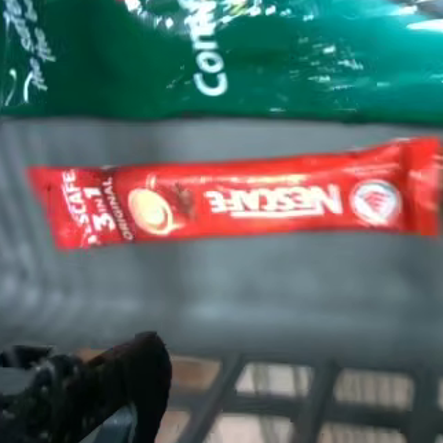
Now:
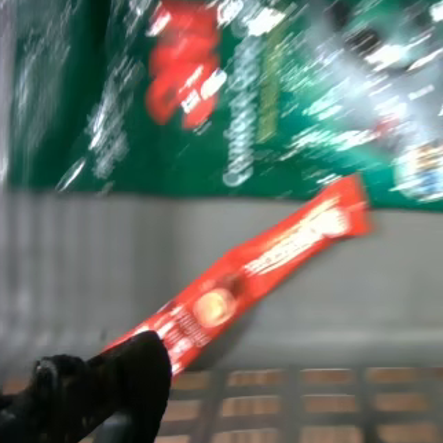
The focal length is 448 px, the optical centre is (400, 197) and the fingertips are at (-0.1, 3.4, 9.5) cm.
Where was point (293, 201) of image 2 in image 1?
[312, 120]
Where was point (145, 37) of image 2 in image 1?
out of view
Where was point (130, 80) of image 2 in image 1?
out of view
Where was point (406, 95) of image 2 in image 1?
out of view
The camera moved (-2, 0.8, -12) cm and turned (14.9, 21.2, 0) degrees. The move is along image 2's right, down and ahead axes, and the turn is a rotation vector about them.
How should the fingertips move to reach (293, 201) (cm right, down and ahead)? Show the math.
In image 1: (312, 120)
Lens distortion: small
With the camera's turn undone = (312, 120) rotated by (-14.9, -21.2, 0) degrees = (118, 236)
Shift in x = 118 - 293 = -175 px
Pixels from centre = 118 - 400 = -282 px
Depth = (focal length * move right - pixels from centre * move ahead) / shift = (448 * (-2) - (-282) * (-12)) / (-175) = (-896 - 3384) / (-175) = -4280 / (-175) = 24.5 cm
Right of the camera = (x - centre x) * depth / focal length = (293 - 400) * 24.5 / 448 = -5.9 cm
Down from the camera = (y - centre y) * depth / focal length = (201 - 197) * 24.5 / 448 = 0.2 cm
Offset = (right, down, depth) - fingertips = (-5.9, 0.2, 24.5) - (-0.1, 3.4, 9.5) = (-5.8, -3.2, 15.0) cm
Between the fingers? no
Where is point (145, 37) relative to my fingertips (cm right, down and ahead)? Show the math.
In image 1: out of view, so can't triangulate
Depth by eye ~ 21.9 cm
Right of the camera ~ -12.7 cm
Down from the camera ~ -7.9 cm
Offset = (right, down, depth) - fingertips = (-12.7, -7.9, 21.9) - (-0.1, 3.4, 9.5) = (-12.6, -11.3, 12.4) cm
Between the fingers? no
